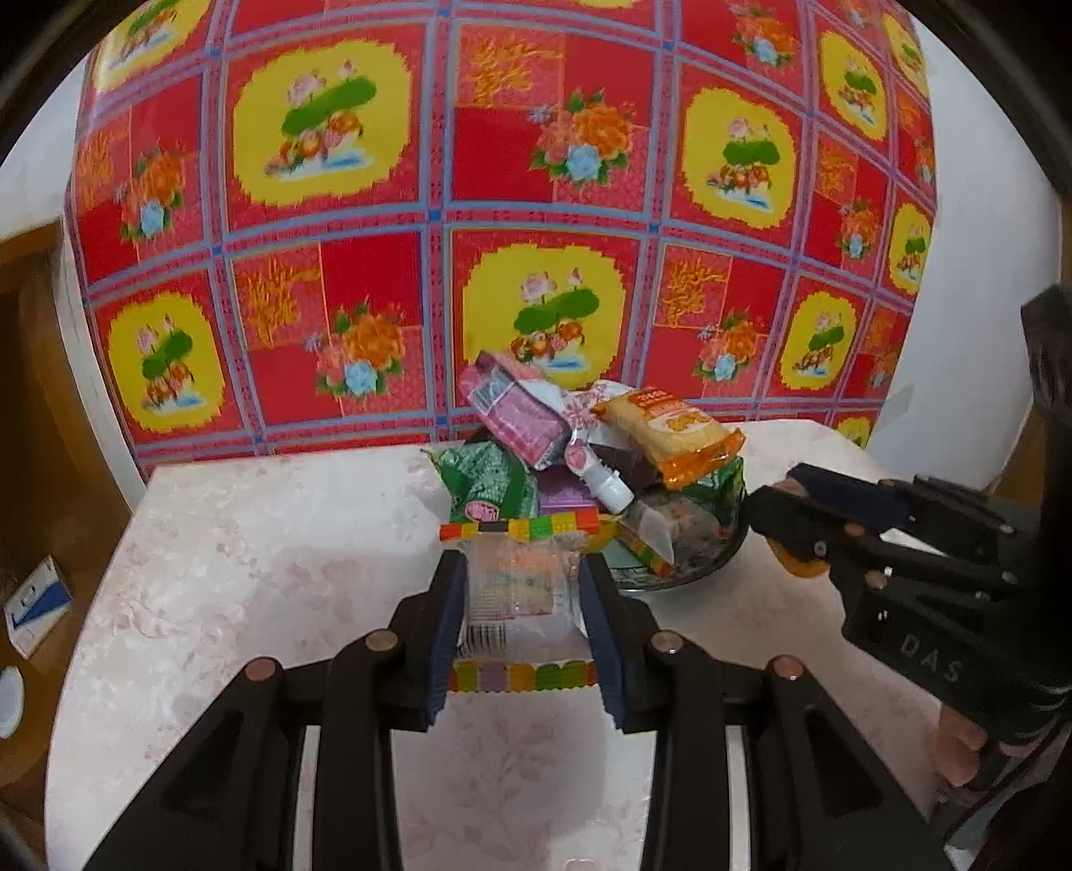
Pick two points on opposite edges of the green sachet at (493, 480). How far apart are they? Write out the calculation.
Physical size ≈ 3.8 cm
Opposite edges: (448, 491), (531, 472)
Apparent size = √((531 - 448)² + (491 - 472)²) = 85 px
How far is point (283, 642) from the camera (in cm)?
14.8
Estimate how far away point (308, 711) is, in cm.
6.2
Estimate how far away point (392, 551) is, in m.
0.20
